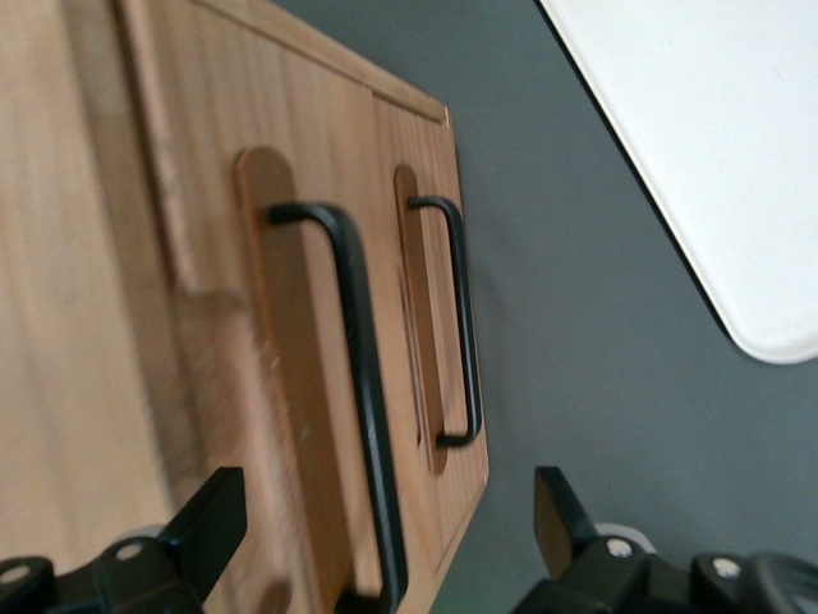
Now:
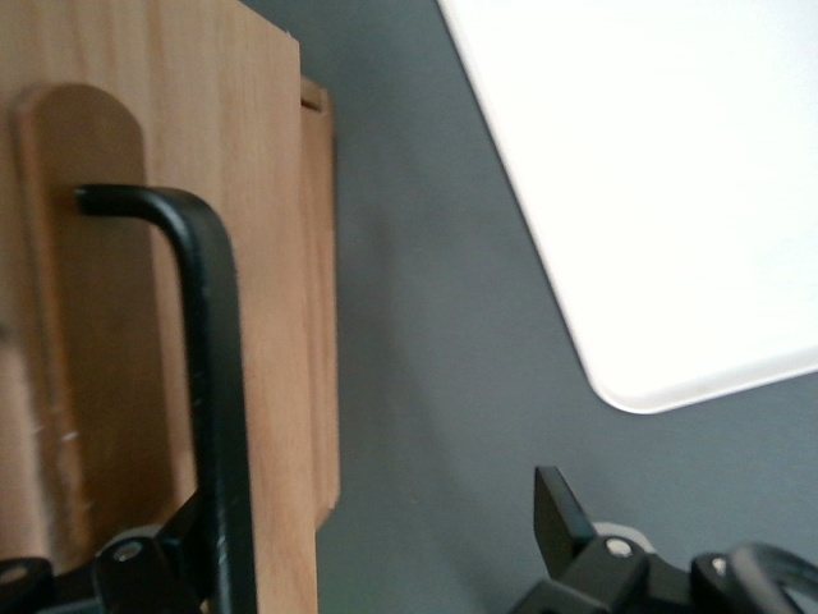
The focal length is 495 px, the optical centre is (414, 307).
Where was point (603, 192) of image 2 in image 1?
[722, 152]
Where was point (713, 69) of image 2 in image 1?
out of view
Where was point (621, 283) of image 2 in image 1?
[751, 236]
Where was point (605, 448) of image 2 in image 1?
[752, 400]
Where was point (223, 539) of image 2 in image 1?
on the gripper
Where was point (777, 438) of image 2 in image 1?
out of view
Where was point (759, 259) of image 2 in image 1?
out of view
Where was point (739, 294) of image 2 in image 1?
out of view
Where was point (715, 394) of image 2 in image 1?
out of view
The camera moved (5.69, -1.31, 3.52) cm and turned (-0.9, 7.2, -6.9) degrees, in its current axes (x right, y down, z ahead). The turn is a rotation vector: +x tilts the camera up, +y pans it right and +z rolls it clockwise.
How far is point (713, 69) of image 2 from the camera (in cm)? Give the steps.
Same point in image 1: out of view, so can't triangulate
Depth ≈ 30.6 cm
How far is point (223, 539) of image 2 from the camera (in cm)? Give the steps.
Same point in image 1: it moves with the camera, so can't triangulate
Depth ≈ 11.2 cm
